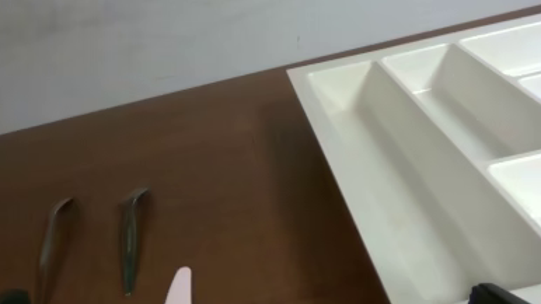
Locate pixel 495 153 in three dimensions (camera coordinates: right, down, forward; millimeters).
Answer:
(188, 1, 387)

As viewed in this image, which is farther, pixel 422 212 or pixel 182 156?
pixel 182 156

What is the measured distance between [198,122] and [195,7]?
14.8cm

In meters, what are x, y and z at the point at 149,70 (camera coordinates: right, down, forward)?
(-0.158, -0.106, 0.587)

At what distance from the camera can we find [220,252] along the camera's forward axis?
0.347m

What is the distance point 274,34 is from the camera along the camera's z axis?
596mm

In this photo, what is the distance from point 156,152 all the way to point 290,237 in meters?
0.206

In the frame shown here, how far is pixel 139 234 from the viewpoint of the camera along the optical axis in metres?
0.379

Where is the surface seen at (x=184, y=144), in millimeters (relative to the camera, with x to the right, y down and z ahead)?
(-93, -8, 489)

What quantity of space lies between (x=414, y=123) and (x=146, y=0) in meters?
0.349

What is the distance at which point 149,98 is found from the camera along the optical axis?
60.7cm

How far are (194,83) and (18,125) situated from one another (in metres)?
0.238

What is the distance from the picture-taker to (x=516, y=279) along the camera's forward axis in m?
0.270

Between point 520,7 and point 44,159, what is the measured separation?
2.172 ft

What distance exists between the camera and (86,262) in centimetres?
36.2

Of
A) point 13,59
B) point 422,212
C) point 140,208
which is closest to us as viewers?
point 422,212

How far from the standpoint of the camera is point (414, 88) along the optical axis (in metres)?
0.489

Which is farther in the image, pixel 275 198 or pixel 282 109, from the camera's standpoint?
pixel 282 109

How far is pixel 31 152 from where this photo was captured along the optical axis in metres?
0.537

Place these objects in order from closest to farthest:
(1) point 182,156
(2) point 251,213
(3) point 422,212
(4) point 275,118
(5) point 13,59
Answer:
(3) point 422,212 < (2) point 251,213 < (1) point 182,156 < (4) point 275,118 < (5) point 13,59

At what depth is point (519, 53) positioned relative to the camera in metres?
0.492

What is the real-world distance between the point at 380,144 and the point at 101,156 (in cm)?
30.0

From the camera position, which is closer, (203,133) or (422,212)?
(422,212)
